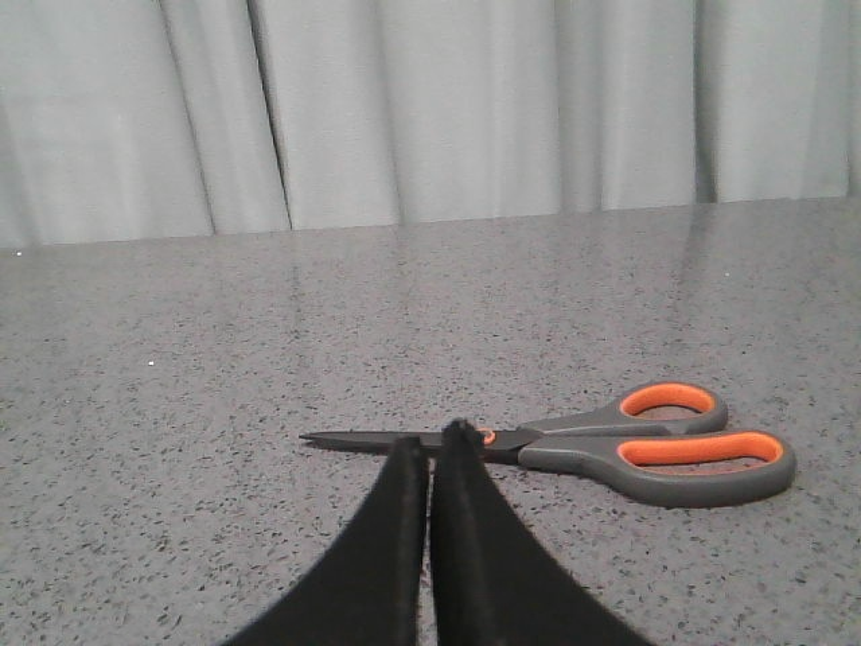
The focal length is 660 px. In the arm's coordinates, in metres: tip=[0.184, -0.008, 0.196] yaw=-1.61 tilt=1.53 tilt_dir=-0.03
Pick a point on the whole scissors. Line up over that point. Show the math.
Whole scissors: pixel (592, 446)
Spot straight below the gripper: below the picture
Gap right in the picture ≈ 0.063 m
Gap up in the picture ≈ 0.131 m
Picture right, in the arm's axes = (cos(yaw), sin(yaw)) = (cos(-1.61), sin(-1.61)) = (-0.039, -0.999)
Picture up, in the arm's axes = (-sin(yaw), cos(yaw)) = (0.999, -0.039)
Move = gap right * picture right + gap up * picture up = 0.063 * (-0.039, -0.999) + 0.131 * (0.999, -0.039) = (0.128, -0.068) m
Target = tip + move = (0.184, -0.008) + (0.128, -0.068) = (0.312, -0.076) m
Length of the move = sqrt(0.128^2 + (-0.068)^2) = 0.145 m
Lined up to begin with (within 0.02 m)? 0.145 >= 0.02, so no
